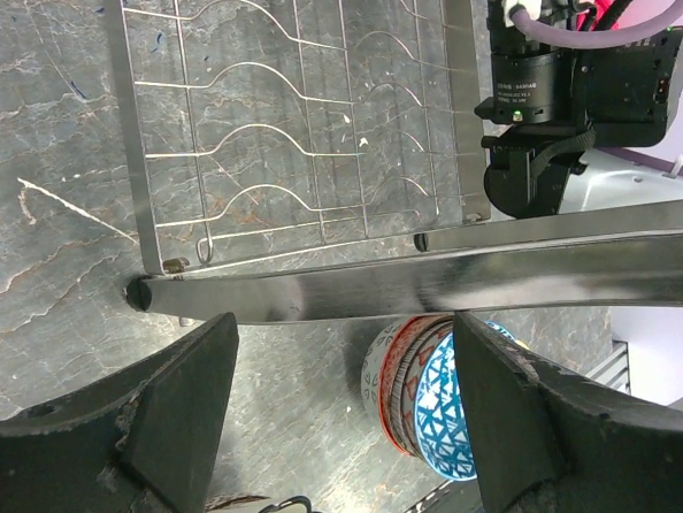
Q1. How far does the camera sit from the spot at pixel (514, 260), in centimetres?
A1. around 13.1 cm

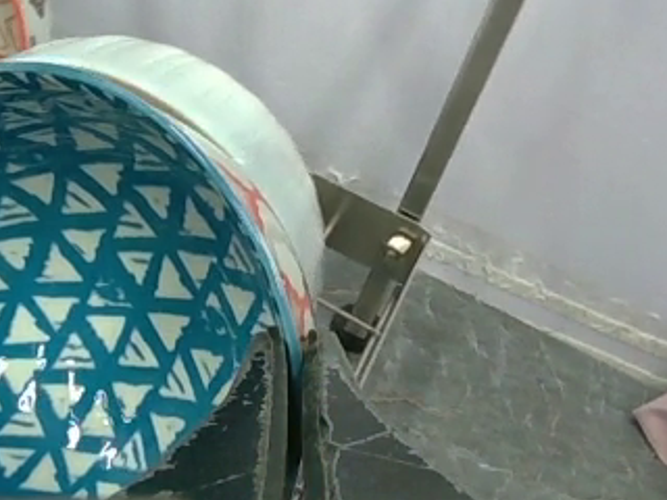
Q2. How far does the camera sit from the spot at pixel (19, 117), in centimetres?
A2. around 16.0 cm

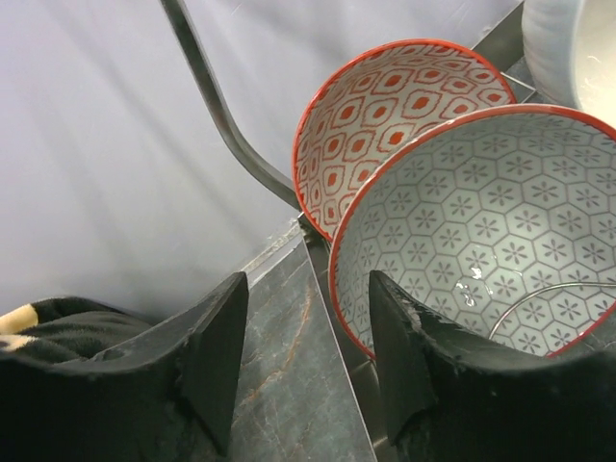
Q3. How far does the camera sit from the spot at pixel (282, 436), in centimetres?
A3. around 28.3 cm

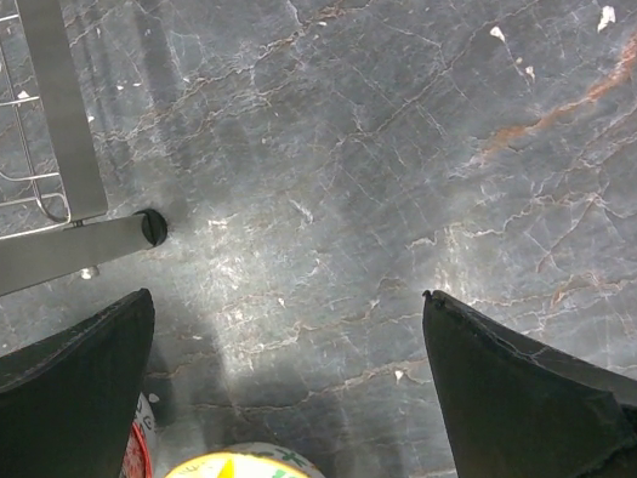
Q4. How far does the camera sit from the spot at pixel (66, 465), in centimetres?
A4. around 8.9 cm

